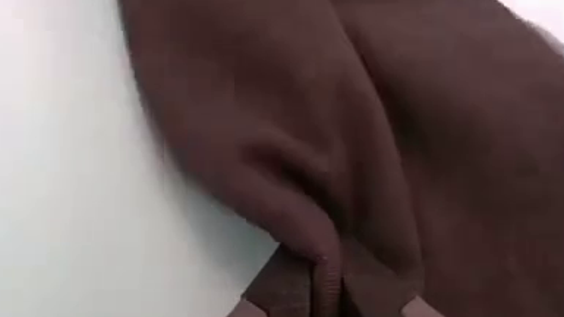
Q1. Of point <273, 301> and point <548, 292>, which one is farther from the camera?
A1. point <548, 292>

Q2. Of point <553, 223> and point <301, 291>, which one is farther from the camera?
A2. point <553, 223>

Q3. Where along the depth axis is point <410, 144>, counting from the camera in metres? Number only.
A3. 0.126

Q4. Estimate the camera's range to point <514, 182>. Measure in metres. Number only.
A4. 0.120

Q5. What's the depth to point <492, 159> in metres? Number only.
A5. 0.121

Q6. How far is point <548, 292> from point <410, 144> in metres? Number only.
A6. 0.049

